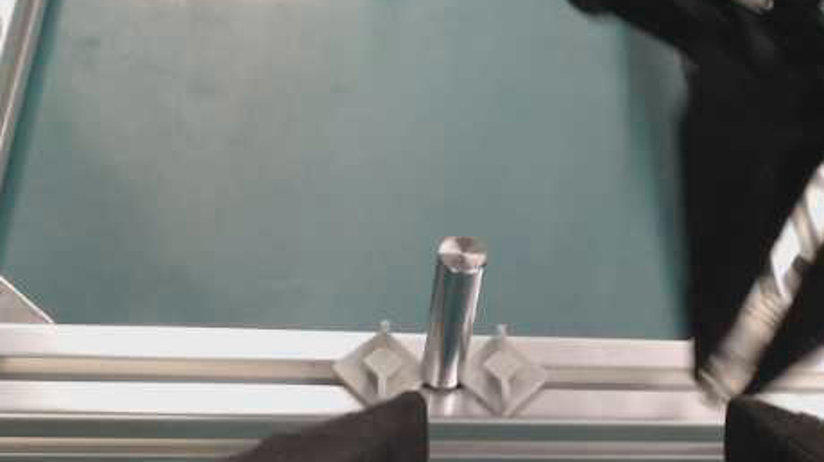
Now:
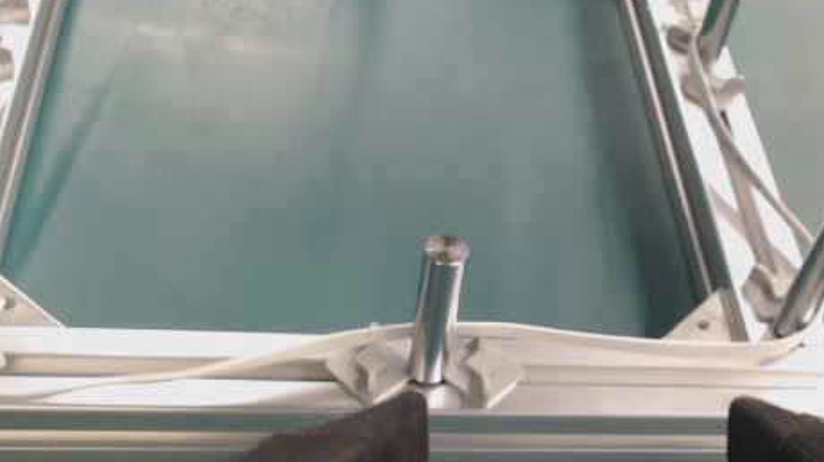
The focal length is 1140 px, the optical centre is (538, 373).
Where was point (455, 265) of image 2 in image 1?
[472, 272]
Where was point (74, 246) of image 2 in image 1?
[68, 222]
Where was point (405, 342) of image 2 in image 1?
[419, 345]
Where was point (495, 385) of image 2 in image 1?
[514, 390]
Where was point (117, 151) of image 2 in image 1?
[115, 114]
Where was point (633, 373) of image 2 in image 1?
[664, 376]
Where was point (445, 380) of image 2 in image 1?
[461, 384]
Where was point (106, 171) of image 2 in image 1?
[103, 137]
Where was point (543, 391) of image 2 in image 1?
[569, 395]
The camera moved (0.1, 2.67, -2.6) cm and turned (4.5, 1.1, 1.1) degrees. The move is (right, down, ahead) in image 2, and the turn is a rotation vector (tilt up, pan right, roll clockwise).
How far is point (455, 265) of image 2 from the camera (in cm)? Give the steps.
In image 1: (472, 272)
Lens distortion: small
Without the rotation = (472, 272) rotated by (-4.5, -1.1, -1.1) degrees = (449, 363)
Shift in y = 363 - 265 = 98 px
Pixels from centre = 363 - 373 = -10 px
Depth = (focal length * move down - pixels from centre * move ahead) / shift = (1140 * 2.67 - (-10) * (-2.6)) / 98 = (3043.8 - 26) / 98 = 3017.8 / 98 = 30.8 cm
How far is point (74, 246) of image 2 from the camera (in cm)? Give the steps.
In image 1: (68, 222)
Lens distortion: small
Without the rotation = (68, 222) rotated by (-4.5, -1.1, -1.1) degrees = (44, 321)
Shift in y = 321 - 246 = 75 px
Pixels from centre = 321 - 373 = -52 px
Depth = (focal length * move down - pixels from centre * move ahead) / shift = (1140 * 2.67 - (-52) * (-2.6)) / 75 = (3043.8 - 135.2) / 75 = 2908.6 / 75 = 38.8 cm
